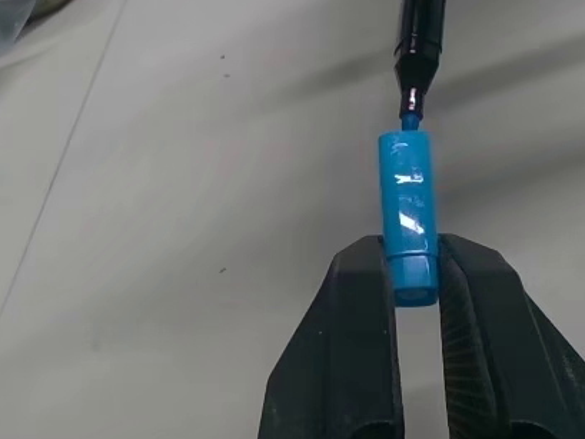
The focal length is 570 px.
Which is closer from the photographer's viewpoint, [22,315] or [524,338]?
[524,338]

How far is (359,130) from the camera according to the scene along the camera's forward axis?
20.2 centimetres

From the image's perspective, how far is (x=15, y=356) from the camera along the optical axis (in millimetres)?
232

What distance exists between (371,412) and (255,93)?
20.6 cm

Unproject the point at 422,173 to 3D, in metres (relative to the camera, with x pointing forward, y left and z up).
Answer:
(0.106, -0.025, 0.009)

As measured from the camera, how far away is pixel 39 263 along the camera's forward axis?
26.1 centimetres

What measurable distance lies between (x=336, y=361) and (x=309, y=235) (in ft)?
0.394

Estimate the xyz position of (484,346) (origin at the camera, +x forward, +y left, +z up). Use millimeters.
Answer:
(67, -24, -16)

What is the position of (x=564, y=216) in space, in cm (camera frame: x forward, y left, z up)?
(14.4, -7.3, 0.1)

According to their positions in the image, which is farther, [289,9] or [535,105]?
[289,9]

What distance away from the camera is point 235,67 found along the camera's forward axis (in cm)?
27.2

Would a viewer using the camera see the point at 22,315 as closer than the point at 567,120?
No

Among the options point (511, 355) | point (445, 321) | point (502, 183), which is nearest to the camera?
point (511, 355)

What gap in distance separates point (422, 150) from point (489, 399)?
57 mm

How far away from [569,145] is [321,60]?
4.63 inches

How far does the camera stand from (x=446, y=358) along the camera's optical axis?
0.081 meters

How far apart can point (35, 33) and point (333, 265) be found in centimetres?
44.7

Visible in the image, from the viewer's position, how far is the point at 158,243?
0.737 ft

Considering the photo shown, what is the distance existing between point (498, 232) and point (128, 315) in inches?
5.23

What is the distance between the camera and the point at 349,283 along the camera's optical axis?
7.9 cm

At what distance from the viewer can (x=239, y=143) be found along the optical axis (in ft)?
0.767

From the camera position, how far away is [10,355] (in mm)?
233

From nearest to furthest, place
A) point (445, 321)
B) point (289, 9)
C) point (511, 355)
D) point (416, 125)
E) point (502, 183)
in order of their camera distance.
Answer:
point (511, 355) < point (445, 321) < point (416, 125) < point (502, 183) < point (289, 9)
